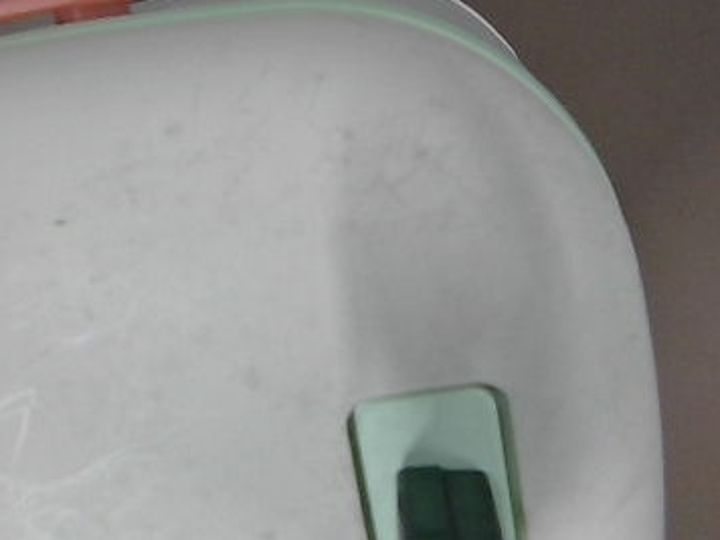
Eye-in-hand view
what depth is the spot at (700,405) at
[centimetres] approximately 35.1 centimetres
Is a pale green button in the frame? yes
